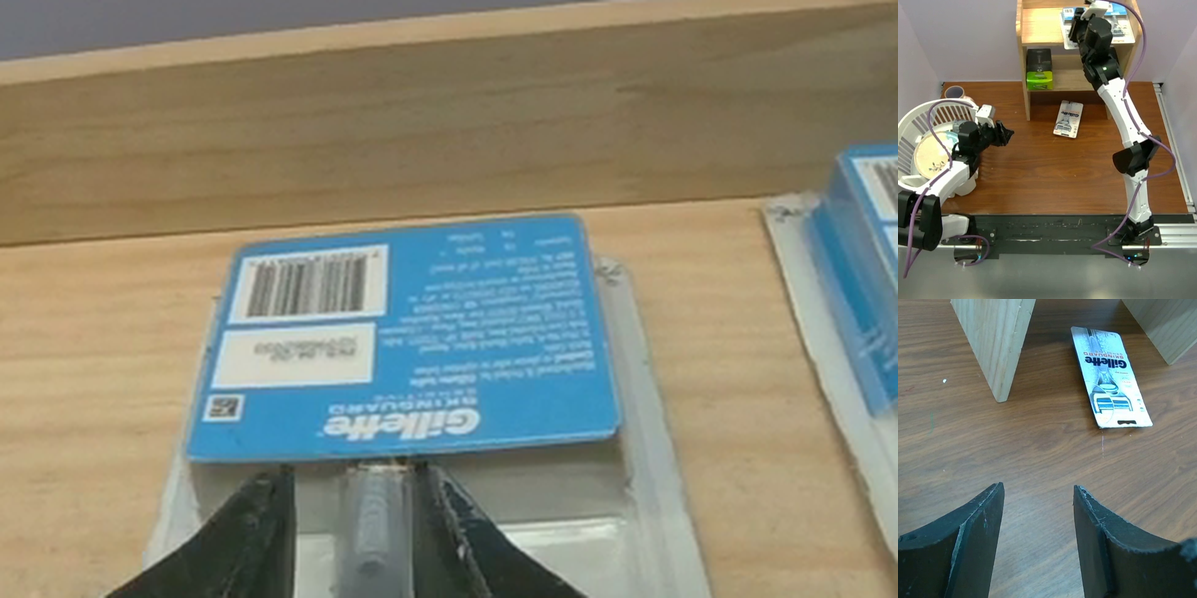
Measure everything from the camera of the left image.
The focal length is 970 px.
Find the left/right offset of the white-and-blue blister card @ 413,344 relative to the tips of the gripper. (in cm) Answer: 1.2 centimetres to the right.
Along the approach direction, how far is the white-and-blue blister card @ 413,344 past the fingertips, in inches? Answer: 1.8 inches.
